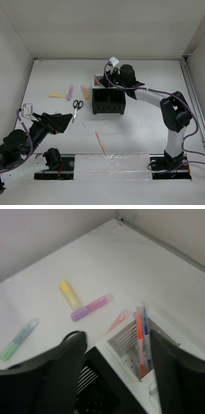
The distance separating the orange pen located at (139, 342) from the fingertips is 12.8 centimetres.
